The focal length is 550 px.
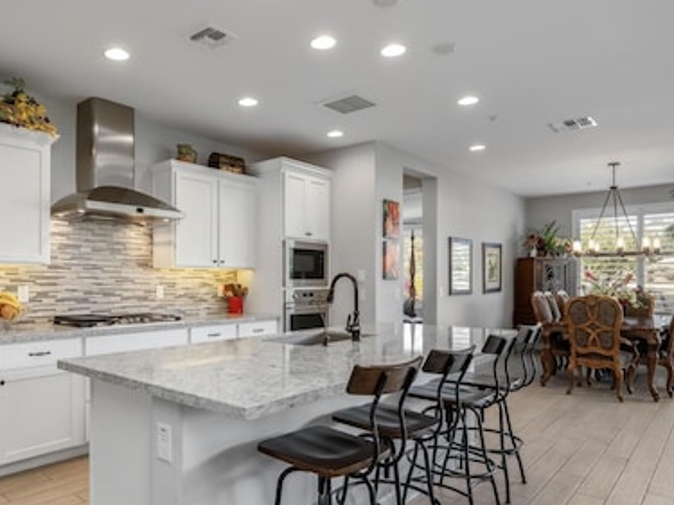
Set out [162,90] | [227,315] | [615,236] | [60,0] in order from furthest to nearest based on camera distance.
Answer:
[615,236] → [227,315] → [162,90] → [60,0]

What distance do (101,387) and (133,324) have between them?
5.63 feet

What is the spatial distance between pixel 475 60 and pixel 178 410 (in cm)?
305

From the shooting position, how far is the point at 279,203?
17.4ft

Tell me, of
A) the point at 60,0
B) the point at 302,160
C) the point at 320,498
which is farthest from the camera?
the point at 302,160

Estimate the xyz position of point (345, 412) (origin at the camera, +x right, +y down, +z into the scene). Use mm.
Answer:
(30, 719, 2485)

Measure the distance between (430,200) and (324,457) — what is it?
556cm

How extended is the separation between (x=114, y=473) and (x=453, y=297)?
589 centimetres

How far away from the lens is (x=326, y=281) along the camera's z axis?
231 inches

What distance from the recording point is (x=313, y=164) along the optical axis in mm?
6215

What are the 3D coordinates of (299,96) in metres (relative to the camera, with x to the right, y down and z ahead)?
(-0.31, -1.20, 4.34)

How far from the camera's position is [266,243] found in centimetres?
539

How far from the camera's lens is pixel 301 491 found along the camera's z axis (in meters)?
2.44

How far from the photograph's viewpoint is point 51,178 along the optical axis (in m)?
3.99

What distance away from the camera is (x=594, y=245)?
9.27m

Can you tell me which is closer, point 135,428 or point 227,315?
point 135,428

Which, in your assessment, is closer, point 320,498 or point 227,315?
point 320,498

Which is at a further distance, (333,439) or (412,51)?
(412,51)

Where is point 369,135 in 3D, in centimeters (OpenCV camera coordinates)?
(28, -113, 557)

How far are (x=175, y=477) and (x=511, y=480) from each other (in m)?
2.48

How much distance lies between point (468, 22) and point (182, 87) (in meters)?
1.99

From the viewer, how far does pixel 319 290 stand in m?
5.71

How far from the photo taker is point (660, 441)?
4578 millimetres
